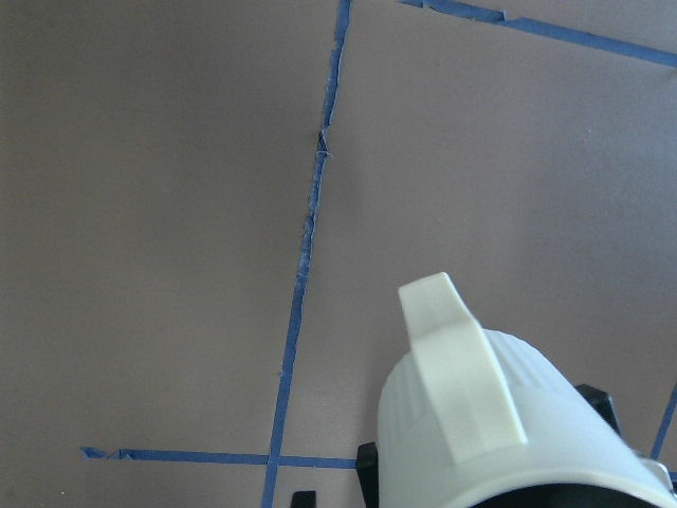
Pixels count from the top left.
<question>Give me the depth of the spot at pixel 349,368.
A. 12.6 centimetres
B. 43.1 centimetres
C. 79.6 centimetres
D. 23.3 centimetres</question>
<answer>B. 43.1 centimetres</answer>
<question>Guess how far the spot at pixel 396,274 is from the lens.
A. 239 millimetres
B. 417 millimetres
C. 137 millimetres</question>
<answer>B. 417 millimetres</answer>
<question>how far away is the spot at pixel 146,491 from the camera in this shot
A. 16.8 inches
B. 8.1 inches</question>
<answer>A. 16.8 inches</answer>
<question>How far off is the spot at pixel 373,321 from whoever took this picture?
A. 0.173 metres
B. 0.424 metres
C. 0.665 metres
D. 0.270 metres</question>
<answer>B. 0.424 metres</answer>
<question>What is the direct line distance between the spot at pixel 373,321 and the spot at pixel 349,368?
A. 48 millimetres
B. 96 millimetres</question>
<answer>A. 48 millimetres</answer>
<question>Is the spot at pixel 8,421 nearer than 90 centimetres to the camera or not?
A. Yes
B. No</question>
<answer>A. Yes</answer>
